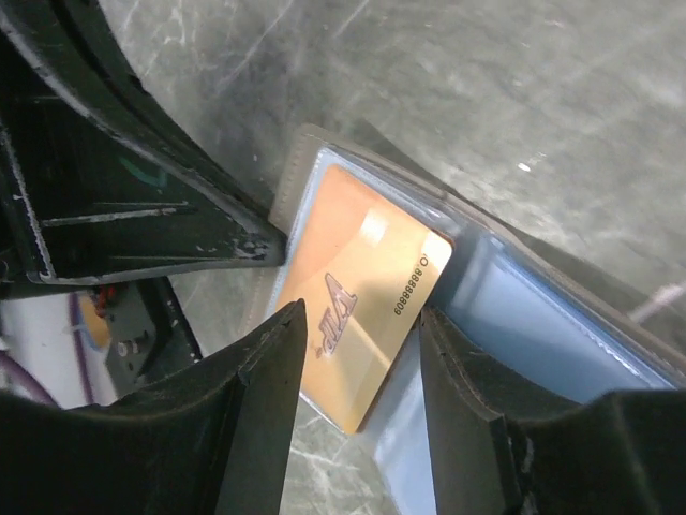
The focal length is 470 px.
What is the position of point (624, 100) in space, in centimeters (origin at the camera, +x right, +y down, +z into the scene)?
(7.0, -3.9, 10.9)

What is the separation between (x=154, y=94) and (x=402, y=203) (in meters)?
0.211

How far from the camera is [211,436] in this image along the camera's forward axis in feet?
0.219

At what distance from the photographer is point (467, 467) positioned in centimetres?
6.2

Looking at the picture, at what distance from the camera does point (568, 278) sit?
12.3 centimetres

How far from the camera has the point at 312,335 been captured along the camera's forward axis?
0.579 feet

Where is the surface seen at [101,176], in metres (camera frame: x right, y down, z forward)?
(-0.084, -0.028, 0.168)

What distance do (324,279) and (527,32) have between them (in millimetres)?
101

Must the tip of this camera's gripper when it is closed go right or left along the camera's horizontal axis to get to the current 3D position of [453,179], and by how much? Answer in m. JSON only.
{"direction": "right", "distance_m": 0.030}

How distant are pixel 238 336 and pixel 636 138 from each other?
193 mm

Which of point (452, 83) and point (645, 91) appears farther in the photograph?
point (452, 83)

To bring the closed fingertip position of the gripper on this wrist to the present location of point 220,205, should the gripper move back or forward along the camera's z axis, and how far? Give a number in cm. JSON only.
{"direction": "forward", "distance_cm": 2.0}

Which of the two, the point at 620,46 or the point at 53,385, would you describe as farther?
the point at 53,385

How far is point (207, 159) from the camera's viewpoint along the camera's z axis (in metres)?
0.178

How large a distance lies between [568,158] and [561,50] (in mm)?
29

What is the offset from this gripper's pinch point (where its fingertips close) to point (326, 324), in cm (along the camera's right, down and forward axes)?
(-1.2, 0.6, 2.2)

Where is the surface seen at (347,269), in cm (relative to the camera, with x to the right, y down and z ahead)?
(0.2, 0.4, 16.1)

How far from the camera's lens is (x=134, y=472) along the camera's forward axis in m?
0.052

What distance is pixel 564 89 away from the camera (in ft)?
0.392

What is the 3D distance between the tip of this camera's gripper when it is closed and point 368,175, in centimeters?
4.6

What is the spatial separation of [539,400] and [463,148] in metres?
0.091

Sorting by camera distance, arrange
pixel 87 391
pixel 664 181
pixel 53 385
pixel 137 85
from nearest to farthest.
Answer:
pixel 664 181
pixel 137 85
pixel 87 391
pixel 53 385

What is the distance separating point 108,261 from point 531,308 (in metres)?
0.150

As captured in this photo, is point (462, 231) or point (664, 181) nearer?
point (664, 181)

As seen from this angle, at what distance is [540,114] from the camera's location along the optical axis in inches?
4.91

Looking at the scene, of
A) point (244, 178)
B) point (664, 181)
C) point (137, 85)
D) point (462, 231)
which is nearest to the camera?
point (664, 181)

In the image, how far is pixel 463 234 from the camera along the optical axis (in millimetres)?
138
